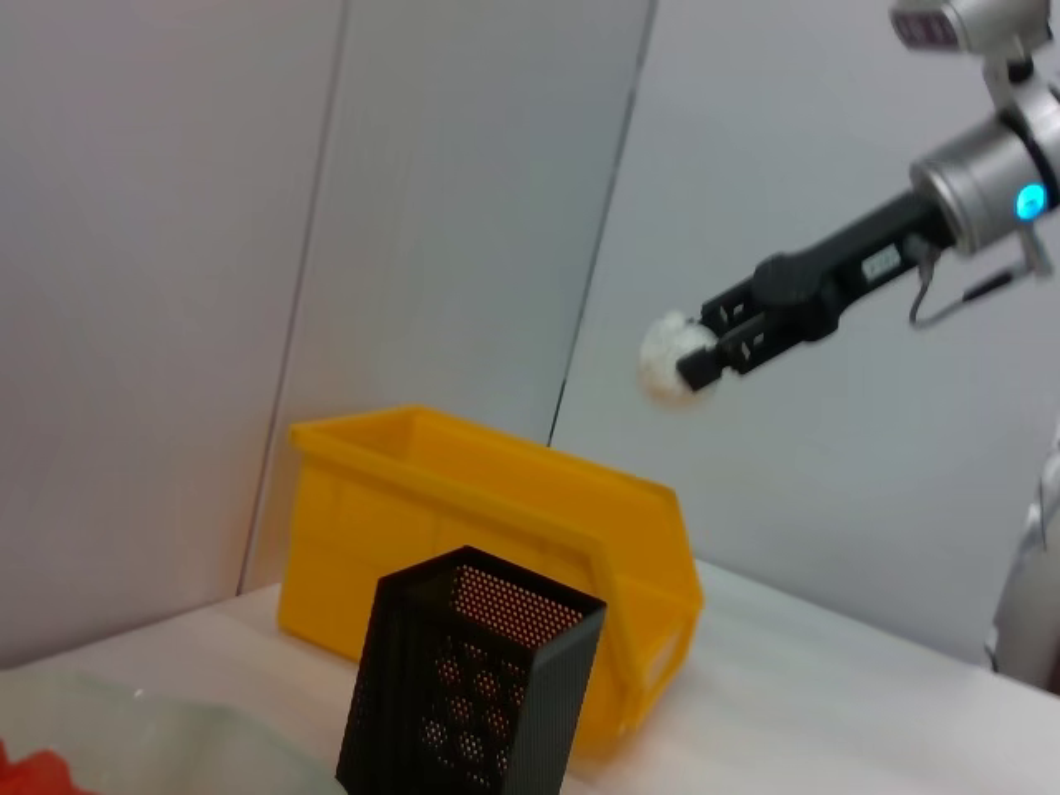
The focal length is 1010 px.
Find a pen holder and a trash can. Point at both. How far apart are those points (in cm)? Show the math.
Pen holder: at (472, 679), depth ≈ 37.5 cm
Trash can: at (481, 529), depth ≈ 50.7 cm
Difference in the image plane ≈ 3.9 cm
Depth difference = 50.7 - 37.5 = 13.2 cm
Total distance = √(difference in the image plane² + depth difference²) = √(3.9² + 13.2²) = 13.8 cm
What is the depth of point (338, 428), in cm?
57.5
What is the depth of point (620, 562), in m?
0.61
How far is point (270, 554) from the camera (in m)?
0.62
